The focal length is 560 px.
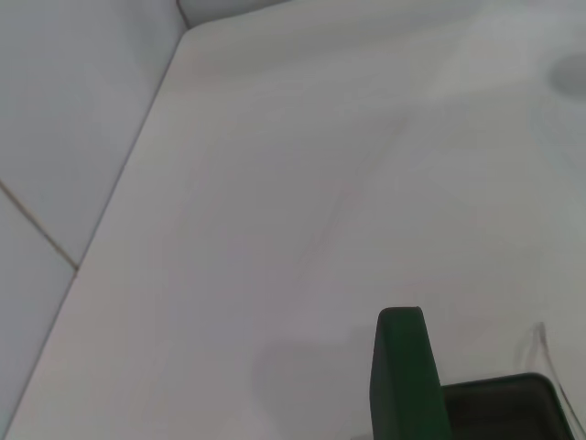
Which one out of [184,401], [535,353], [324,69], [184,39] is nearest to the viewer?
[535,353]

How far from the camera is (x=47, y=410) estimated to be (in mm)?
359

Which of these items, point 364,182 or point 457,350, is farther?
point 364,182

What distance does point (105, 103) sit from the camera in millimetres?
503

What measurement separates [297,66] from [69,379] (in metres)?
0.36

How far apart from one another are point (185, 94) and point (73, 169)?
0.18 metres

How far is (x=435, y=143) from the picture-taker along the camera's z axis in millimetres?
424

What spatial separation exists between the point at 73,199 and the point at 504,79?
1.169ft

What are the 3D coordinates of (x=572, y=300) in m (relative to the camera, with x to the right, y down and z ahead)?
(0.155, 0.042, 0.306)

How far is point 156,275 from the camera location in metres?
0.41

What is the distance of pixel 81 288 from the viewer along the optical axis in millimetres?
427

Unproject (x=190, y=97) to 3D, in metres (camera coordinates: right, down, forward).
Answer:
(-0.099, -0.129, 0.580)

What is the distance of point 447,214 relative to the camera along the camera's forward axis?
37.3 centimetres

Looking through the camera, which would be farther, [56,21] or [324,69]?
[324,69]

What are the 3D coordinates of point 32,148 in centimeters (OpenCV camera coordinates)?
(-18.2, -5.3, 40.4)

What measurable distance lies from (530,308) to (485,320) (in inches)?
0.98

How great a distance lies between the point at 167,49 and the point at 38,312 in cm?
35.9

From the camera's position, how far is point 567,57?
1.468 ft

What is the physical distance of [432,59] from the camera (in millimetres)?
501

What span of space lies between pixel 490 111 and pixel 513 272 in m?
0.15

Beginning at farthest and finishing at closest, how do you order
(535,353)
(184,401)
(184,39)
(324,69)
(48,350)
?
(184,39)
(324,69)
(48,350)
(184,401)
(535,353)

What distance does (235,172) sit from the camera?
1.552 ft

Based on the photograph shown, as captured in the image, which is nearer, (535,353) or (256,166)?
(535,353)
